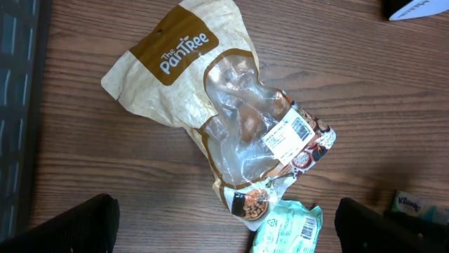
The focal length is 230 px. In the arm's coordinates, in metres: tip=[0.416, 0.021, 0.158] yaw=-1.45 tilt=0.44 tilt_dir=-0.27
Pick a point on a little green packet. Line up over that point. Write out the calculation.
Little green packet: pixel (290, 227)
Going straight down, the gripper lands at: (198, 149)
Offset right in the image ≈ 0.103 m
Offset up in the image ≈ -0.087 m
Image right, in the arm's axes = (cos(yaw), sin(yaw)) = (cos(-1.45), sin(-1.45)) = (0.121, -0.993)
Image up, in the arm's axes = (-sin(yaw), cos(yaw)) = (0.993, 0.121)
Move = offset right * image right + offset up * image up = 0.103 * (0.121, -0.993) + (-0.087) * (0.993, 0.121) = (-0.074, -0.113) m
Goal = tip + move = (0.416, 0.021) + (-0.074, -0.113) = (0.342, -0.092) m
Length of the move = sqrt((-0.074)^2 + (-0.113)^2) = 0.135 m
Lined up to begin with (within 0.02 m)? 0.135 >= 0.02, so no
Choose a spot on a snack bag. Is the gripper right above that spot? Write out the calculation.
Snack bag: pixel (181, 80)
Going straight down, the gripper lands at: (198, 149)
Offset right in the image ≈ -0.019 m
Offset up in the image ≈ 0.069 m
Image right, in the arm's axes = (cos(yaw), sin(yaw)) = (cos(-1.45), sin(-1.45)) = (0.121, -0.993)
Image up, in the arm's axes = (-sin(yaw), cos(yaw)) = (0.993, 0.121)
Move = offset right * image right + offset up * image up = -0.019 * (0.121, -0.993) + 0.069 * (0.993, 0.121) = (0.066, 0.027) m
Goal = tip + move = (0.416, 0.021) + (0.066, 0.027) = (0.482, 0.048) m
Length of the move = sqrt(0.066^2 + 0.027^2) = 0.071 m
Lined up (within 0.02 m)? 0.071 >= 0.02, so no
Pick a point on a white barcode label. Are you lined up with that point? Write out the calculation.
White barcode label: pixel (307, 232)
Going straight down, the gripper lands at: (198, 149)
Offset right in the image ≈ 0.124 m
Offset up in the image ≈ -0.096 m
Image right, in the arm's axes = (cos(yaw), sin(yaw)) = (cos(-1.45), sin(-1.45)) = (0.121, -0.993)
Image up, in the arm's axes = (-sin(yaw), cos(yaw)) = (0.993, 0.121)
Move = offset right * image right + offset up * image up = 0.124 * (0.121, -0.993) + (-0.096) * (0.993, 0.121) = (-0.080, -0.135) m
Goal = tip + move = (0.416, 0.021) + (-0.080, -0.135) = (0.336, -0.114) m
Length of the move = sqrt((-0.080)^2 + (-0.135)^2) = 0.157 m
Lined up (within 0.02 m)? 0.157 >= 0.02, so no
